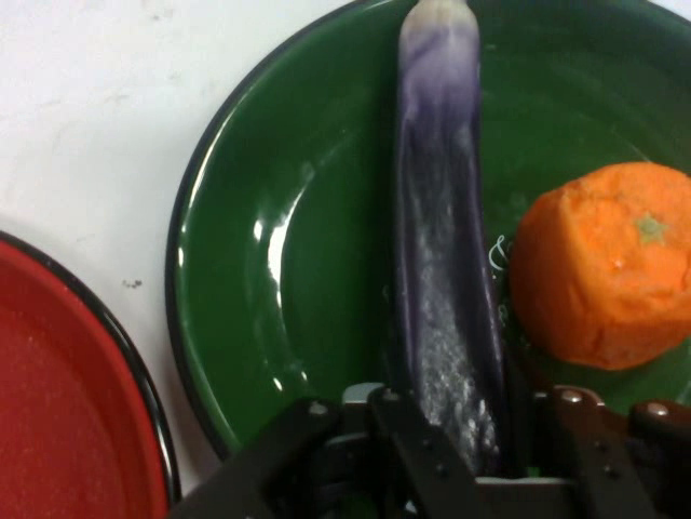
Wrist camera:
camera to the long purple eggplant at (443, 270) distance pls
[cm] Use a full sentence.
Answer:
The range from the camera to the long purple eggplant at (443, 270) is 18.4 cm.
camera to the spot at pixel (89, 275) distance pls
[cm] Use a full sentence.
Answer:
The estimated depth of the spot at pixel (89, 275) from the camera is 25.4 cm.
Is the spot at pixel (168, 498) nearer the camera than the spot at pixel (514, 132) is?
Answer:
yep
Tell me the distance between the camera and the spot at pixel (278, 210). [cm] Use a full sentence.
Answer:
Along the camera's viewing axis, the spot at pixel (278, 210) is 25.0 cm out.
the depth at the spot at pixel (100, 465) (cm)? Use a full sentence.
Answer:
The photo places the spot at pixel (100, 465) at a depth of 22.3 cm.
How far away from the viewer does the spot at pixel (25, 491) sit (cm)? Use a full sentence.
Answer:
Judging by eye, the spot at pixel (25, 491) is 22.5 cm from the camera.
